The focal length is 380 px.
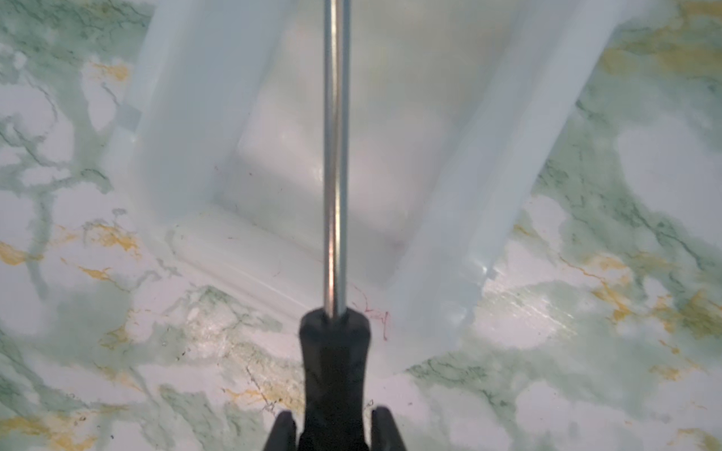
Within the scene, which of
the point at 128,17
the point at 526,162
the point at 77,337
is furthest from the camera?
the point at 77,337

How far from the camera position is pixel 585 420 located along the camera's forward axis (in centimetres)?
20.7

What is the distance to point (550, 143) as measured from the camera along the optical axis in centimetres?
11.1

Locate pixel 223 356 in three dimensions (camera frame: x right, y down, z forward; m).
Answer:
(-0.076, 0.067, 0.203)

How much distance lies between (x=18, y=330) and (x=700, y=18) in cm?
37.5

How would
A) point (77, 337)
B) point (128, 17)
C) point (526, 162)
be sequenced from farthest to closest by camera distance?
point (77, 337) > point (128, 17) > point (526, 162)

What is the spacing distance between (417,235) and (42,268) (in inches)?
8.21

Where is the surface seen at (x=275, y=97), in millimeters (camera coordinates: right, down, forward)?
(-42, -59, 183)

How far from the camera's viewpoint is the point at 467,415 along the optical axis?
20.7 centimetres

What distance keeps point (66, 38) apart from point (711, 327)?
0.346m

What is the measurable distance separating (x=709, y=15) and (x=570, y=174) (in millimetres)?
83

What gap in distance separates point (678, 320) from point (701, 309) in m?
0.011

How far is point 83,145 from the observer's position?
18.7 cm

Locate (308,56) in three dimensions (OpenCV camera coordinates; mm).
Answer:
(-26, -77, 181)

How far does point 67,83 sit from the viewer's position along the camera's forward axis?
18.3 cm

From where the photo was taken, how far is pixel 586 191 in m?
0.192

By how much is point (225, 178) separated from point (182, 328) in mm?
82

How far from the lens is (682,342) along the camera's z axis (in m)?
0.202

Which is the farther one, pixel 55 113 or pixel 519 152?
pixel 55 113

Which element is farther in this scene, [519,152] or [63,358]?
[63,358]

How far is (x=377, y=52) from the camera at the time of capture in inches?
7.13

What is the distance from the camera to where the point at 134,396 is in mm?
206
